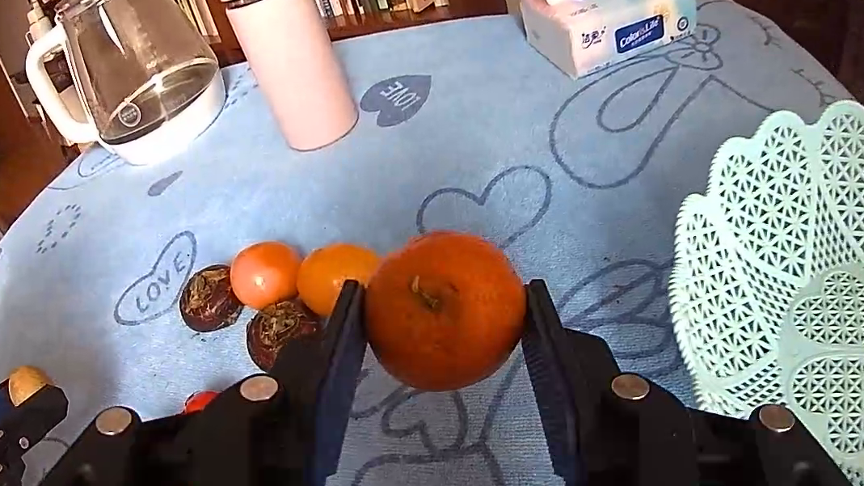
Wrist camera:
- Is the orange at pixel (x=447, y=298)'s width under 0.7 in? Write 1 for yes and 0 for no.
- 0
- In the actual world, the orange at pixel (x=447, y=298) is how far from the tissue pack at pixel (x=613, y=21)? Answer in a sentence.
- distance from the orange at pixel (x=447, y=298) to the tissue pack at pixel (x=613, y=21) is roughly 12.1 in
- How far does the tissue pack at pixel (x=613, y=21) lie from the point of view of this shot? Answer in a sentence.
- Judging by eye, the tissue pack at pixel (x=613, y=21) is 13.6 in from the camera.
